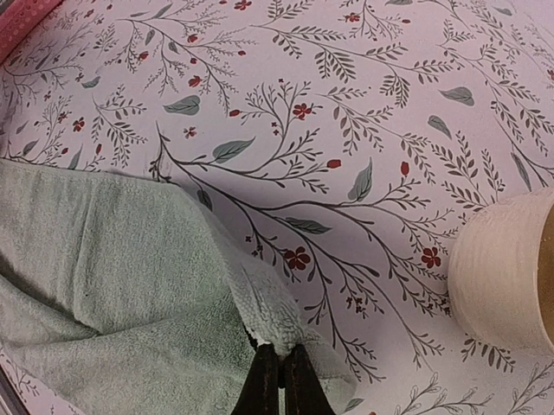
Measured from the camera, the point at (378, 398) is 16 cm away.
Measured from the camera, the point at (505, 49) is 20 cm away.
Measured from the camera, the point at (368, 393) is 16 cm away.
